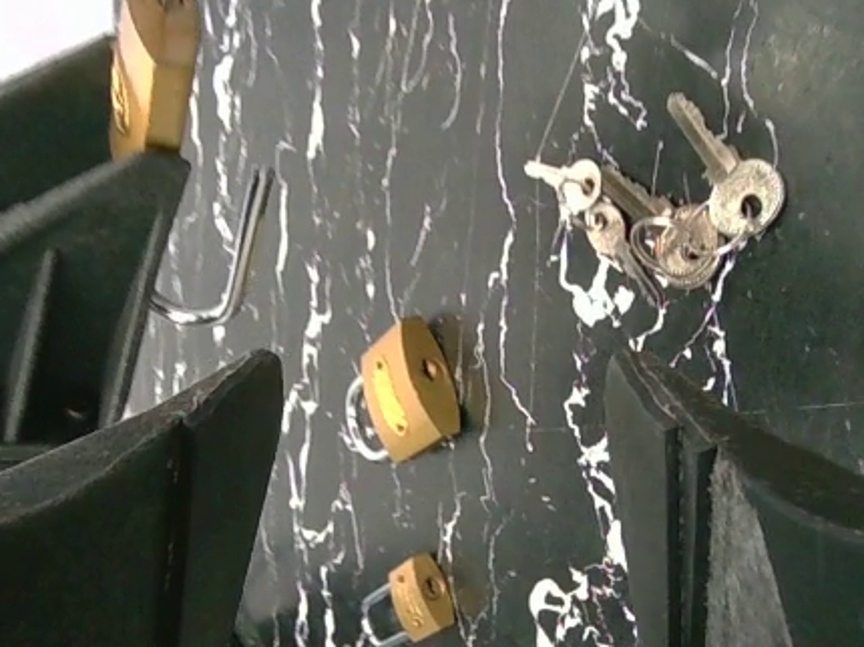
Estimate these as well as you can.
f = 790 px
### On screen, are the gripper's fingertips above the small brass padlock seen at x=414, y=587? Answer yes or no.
yes

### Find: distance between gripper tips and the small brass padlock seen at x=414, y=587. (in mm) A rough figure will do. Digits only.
198

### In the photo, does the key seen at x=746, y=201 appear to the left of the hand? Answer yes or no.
no

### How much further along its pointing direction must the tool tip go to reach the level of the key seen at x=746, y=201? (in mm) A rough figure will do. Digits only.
51

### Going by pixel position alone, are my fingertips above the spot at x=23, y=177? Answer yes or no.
no

